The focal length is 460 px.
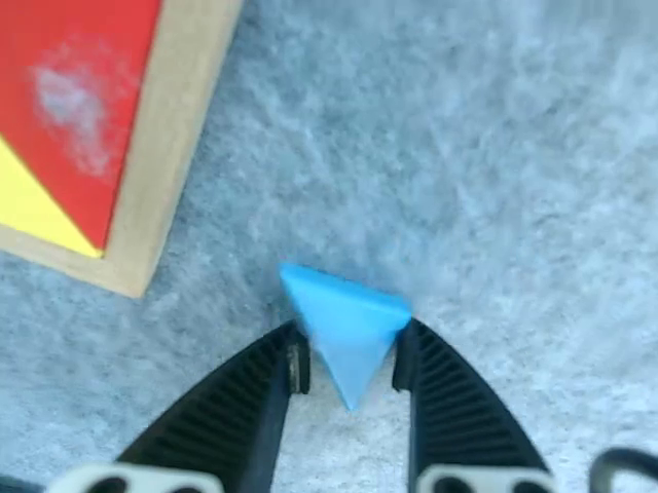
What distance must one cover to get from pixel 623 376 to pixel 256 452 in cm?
10.2

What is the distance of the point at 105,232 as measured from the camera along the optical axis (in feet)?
0.326

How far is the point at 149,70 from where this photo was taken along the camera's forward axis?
0.254 feet

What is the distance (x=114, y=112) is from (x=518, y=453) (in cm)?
9.2

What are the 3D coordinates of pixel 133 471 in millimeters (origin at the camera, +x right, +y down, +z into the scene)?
(-32, 35, 72)

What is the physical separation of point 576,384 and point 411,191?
80 millimetres

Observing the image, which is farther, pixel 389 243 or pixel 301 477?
pixel 301 477

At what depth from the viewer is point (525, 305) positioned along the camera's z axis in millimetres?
113

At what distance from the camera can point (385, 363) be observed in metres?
0.126

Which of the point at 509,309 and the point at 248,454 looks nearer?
the point at 248,454

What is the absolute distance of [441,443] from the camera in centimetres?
8.4

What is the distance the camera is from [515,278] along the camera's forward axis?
0.108 metres

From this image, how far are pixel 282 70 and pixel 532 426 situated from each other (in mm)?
128

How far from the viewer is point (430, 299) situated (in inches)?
4.50

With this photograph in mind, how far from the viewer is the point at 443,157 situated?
0.092 meters

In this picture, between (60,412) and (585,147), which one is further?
(60,412)

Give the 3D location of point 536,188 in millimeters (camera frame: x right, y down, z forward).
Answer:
(39, -12, 94)

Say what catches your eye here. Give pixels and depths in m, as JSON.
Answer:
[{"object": "light blue triangle", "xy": [344, 309], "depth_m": 0.108}]
